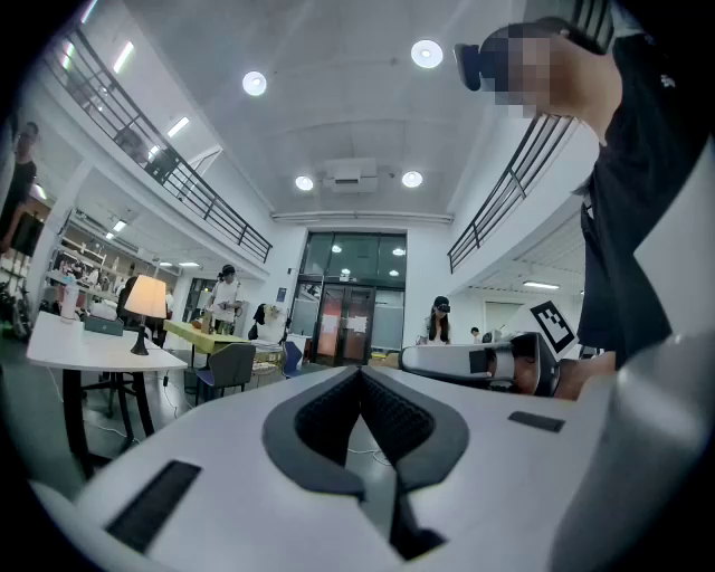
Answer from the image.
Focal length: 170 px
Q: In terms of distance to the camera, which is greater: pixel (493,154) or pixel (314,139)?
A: pixel (314,139)
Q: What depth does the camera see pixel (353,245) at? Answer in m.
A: 5.70
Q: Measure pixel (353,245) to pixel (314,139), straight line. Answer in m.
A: 3.48
